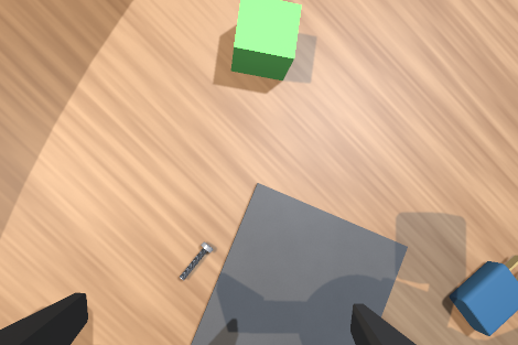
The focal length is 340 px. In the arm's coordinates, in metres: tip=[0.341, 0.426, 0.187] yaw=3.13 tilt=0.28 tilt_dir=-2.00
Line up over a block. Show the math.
Block: at (266, 36)
Spot straight below the gripper: (217, 266)
Gap right in the image ≈ 0.021 m
Gap up in the image ≈ 0.128 m
Image right, in the arm's axes = (cos(yaw), sin(yaw)) = (cos(3.13), sin(3.13)) = (-1.000, 0.012)
Image up, in the arm's axes = (-sin(yaw), cos(yaw)) = (-0.012, -1.000)
Move = gap right × image right + gap up × image up = 0.021 × (-1.000, 0.012) + 0.128 × (-0.012, -1.000) = (-0.023, -0.128) m
New position = tip + move = (0.341, 0.426) + (-0.023, -0.128) = (0.318, 0.298) m
Distance to move = √((-0.023)² + (-0.128)²) = 0.130 m
Lined up before the move (within 0.02 m)? 0.130 ≥ 0.02, so no
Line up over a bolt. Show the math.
Bolt: at (196, 260)
Spot straight below the gripper: (217, 266)
Gap right in the image ≈ -0.013 m
Gap up in the image ≈ 0.004 m
Image right, in the arm's axes = (cos(yaw), sin(yaw)) = (cos(3.13), sin(3.13)) = (-1.000, 0.012)
Image up, in the arm's axes = (-sin(yaw), cos(yaw)) = (-0.012, -1.000)
Move = gap right × image right + gap up × image up = -0.013 × (-1.000, 0.012) + 0.004 × (-0.012, -1.000) = (0.013, -0.004) m
New position = tip + move = (0.341, 0.426) + (0.013, -0.004) = (0.354, 0.422) m
Distance to move = √(0.013² + (-0.004)²) = 0.014 m
Lined up before the move (within 0.02 m)? 0.014 < 0.02, so yes
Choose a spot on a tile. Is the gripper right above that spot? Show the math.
Tile: at (298, 293)
Spot straight below the gripper: (217, 266)
Gap right in the image ≈ 0.050 m
Gap up in the image ≈ -0.015 m
Image right, in the arm's axes = (cos(yaw), sin(yaw)) = (cos(3.13), sin(3.13)) = (-1.000, 0.012)
Image up, in the arm's axes = (-sin(yaw), cos(yaw)) = (-0.012, -1.000)
Move = gap right × image right + gap up × image up = 0.050 × (-1.000, 0.012) + (-0.015) × (-0.012, -1.000) = (-0.050, 0.016) m
New position = tip + move = (0.341, 0.426) + (-0.050, 0.016) = (0.291, 0.442) m
Distance to move = √((-0.050)² + 0.016²) = 0.052 m
Lined up (within 0.02 m)? 0.052 ≥ 0.02, so no
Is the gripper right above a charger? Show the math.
Charger: at (492, 295)
Spot straight below the gripper: (217, 266)
Gap right in the image ≈ 0.172 m
Gap up in the image ≈ -0.013 m
Image right, in the arm's axes = (cos(yaw), sin(yaw)) = (cos(3.13), sin(3.13)) = (-1.000, 0.012)
Image up, in the arm's axes = (-sin(yaw), cos(yaw)) = (-0.012, -1.000)
Move = gap right × image right + gap up × image up = 0.172 × (-1.000, 0.012) + (-0.013) × (-0.012, -1.000) = (-0.172, 0.015) m
New position = tip + move = (0.341, 0.426) + (-0.172, 0.015) = (0.169, 0.441) m
Distance to move = √((-0.172)² + 0.015²) = 0.173 m
Lined up (within 0.02 m)? 0.173 ≥ 0.02, so no
